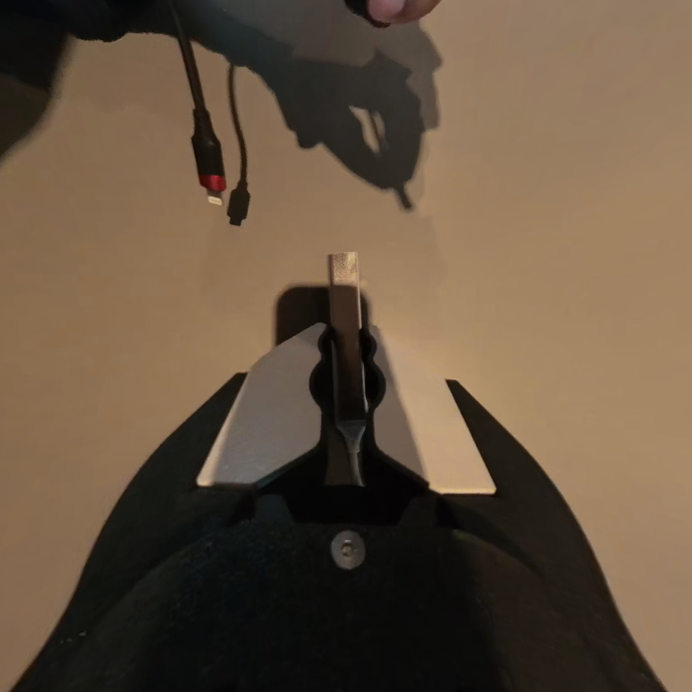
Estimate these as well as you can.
In camera coordinates, the point at <62, 163> has a depth of 0.160 m.
In camera coordinates, the point at <599, 545> has a depth of 0.135 m.
In camera coordinates, the point at <459, 56> has a depth of 0.166 m.
In camera coordinates, the point at <468, 274> has a depth of 0.152 m.
In camera coordinates, the point at <545, 477> has a depth of 0.067 m.
In camera coordinates, the point at <584, 524> has a depth of 0.137 m.
